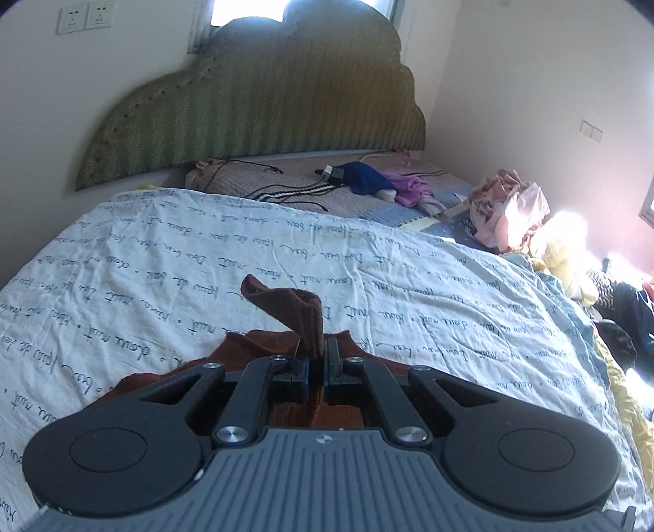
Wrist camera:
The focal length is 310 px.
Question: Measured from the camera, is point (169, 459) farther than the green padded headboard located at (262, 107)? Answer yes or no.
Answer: No

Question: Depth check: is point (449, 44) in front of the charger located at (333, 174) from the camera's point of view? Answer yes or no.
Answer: No

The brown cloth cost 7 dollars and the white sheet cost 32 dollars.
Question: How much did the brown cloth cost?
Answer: The brown cloth cost 7 dollars.

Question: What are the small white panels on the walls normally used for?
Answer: Switching lights on and off.

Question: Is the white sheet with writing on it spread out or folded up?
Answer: Spread out over the bed.

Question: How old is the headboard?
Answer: Can't tell from the photo.

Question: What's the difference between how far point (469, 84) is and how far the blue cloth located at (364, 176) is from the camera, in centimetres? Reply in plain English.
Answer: Measured from the camera, point (469, 84) sits behind the blue cloth located at (364, 176) by 69 centimetres.

